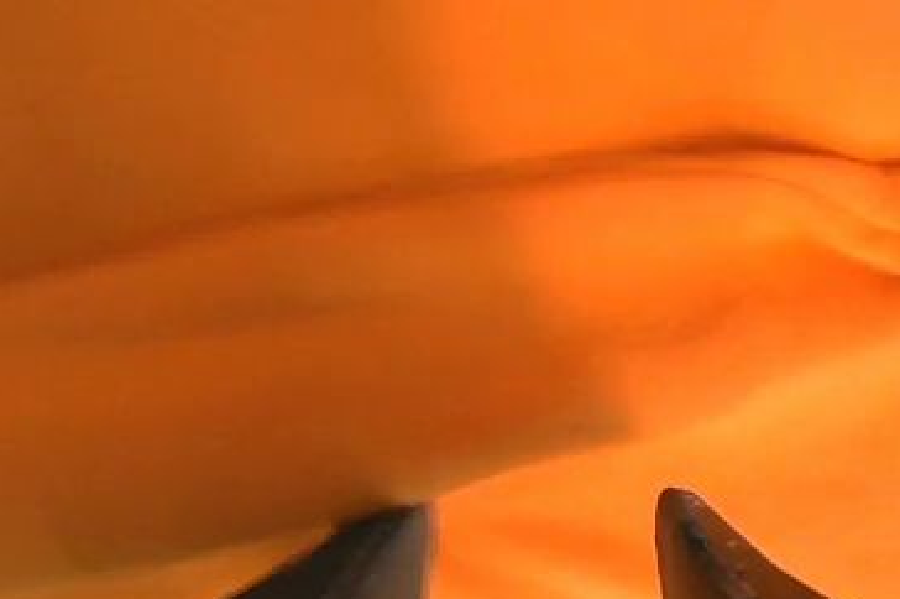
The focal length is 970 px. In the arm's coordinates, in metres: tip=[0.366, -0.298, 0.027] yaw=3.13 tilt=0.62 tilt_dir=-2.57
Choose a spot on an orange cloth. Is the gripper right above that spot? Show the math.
Orange cloth: at (265, 164)
Spot straight below the gripper: (515, 482)
Error right in the image ≈ -0.032 m
Error up in the image ≈ 0.057 m
Image right, in the arm's axes = (cos(yaw), sin(yaw)) = (cos(3.13), sin(3.13)) = (-1.000, 0.012)
Image up, in the arm's axes = (-sin(yaw), cos(yaw)) = (-0.012, -1.000)
Move = error right × image right + error up × image up = -0.032 × (-1.000, 0.012) + 0.057 × (-0.012, -1.000) = (0.031, -0.057) m
Target = tip + move = (0.366, -0.298) + (0.031, -0.057) = (0.397, -0.355) m
Distance to move = √(0.031² + (-0.057)²) = 0.065 m
Lined up (within 0.02 m)? 0.065 ≥ 0.02, so no
